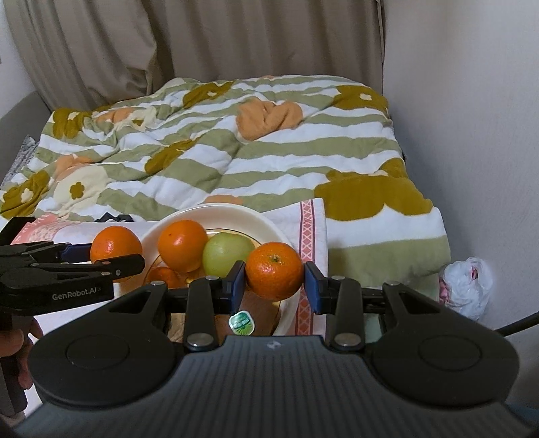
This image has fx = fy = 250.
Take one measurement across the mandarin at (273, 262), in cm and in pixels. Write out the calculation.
Real size ≈ 3.4 cm
Edges: (271, 241), (278, 301)
Size in pixels = √((278 − 271)² + (301 − 241)²) = 60 px
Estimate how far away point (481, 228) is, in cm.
46.9
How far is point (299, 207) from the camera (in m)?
0.340
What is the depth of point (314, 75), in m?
1.080
